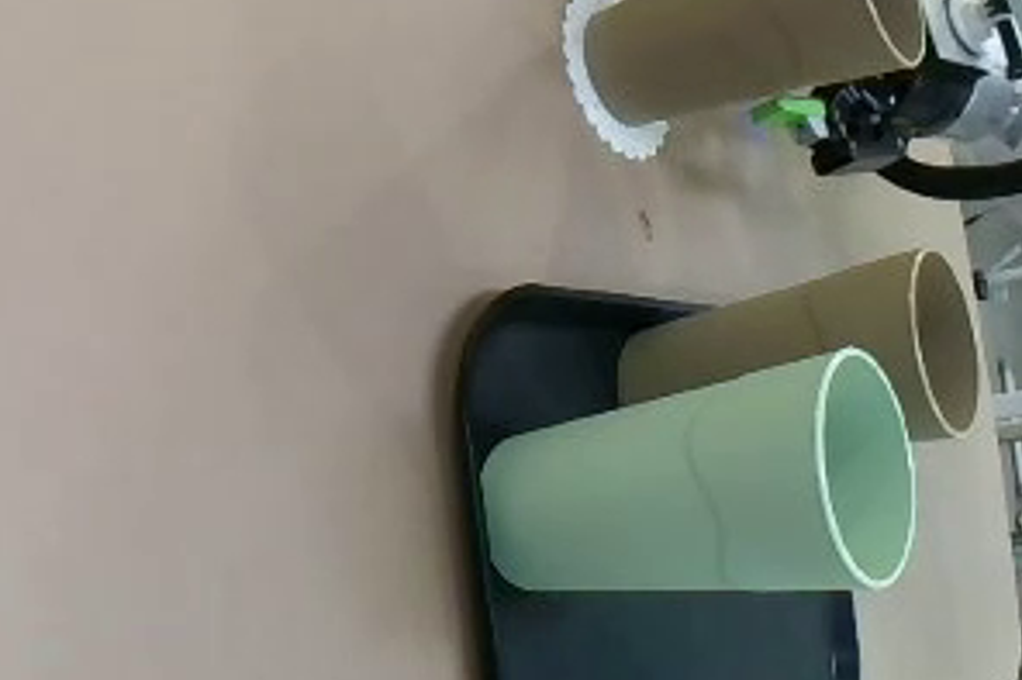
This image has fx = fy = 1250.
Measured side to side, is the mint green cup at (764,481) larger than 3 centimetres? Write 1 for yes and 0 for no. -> 1
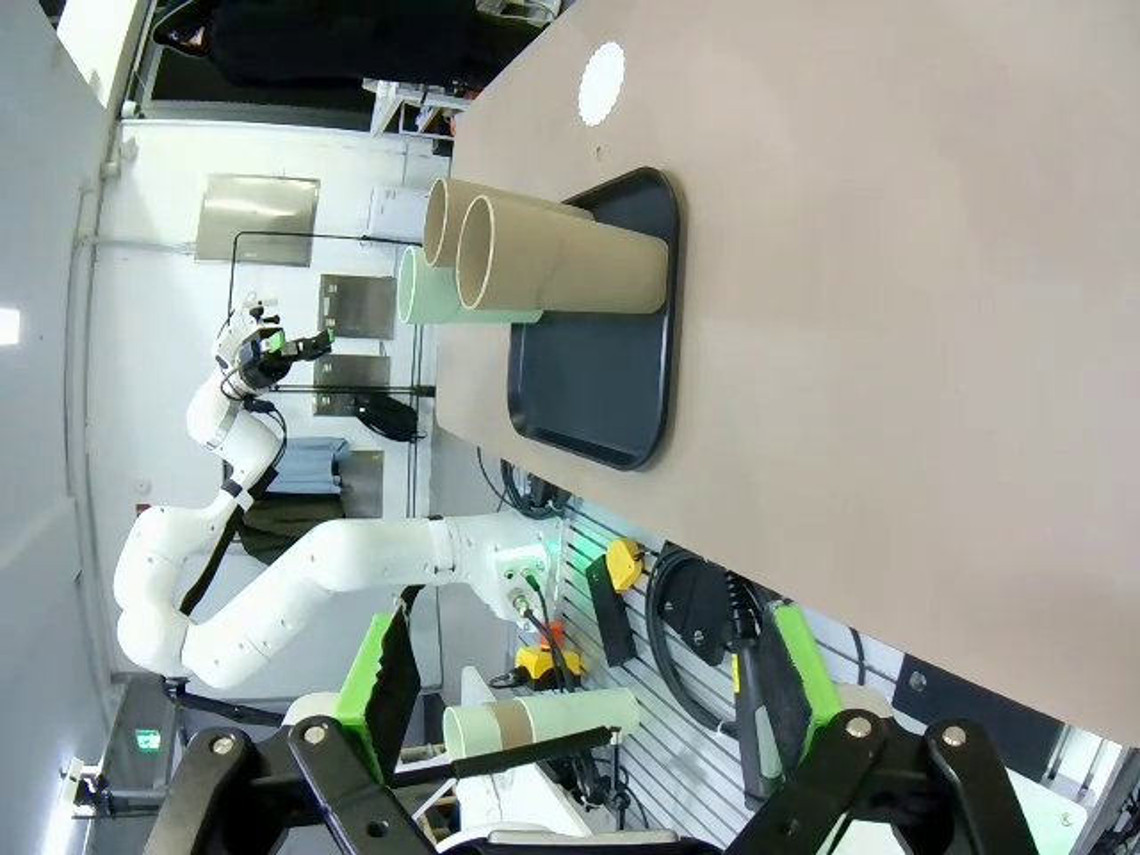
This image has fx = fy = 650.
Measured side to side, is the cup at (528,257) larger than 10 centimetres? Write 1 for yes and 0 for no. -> 0
